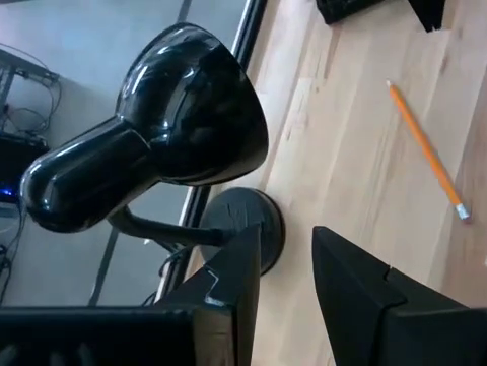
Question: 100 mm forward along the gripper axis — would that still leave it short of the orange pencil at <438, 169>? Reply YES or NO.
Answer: YES

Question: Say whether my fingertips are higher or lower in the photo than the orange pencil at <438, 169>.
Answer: Lower

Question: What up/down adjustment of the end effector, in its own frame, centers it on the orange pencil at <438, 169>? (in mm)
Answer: Down 47 mm

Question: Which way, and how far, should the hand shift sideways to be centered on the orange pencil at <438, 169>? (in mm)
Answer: Right 179 mm

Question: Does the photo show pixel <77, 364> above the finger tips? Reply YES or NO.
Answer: NO

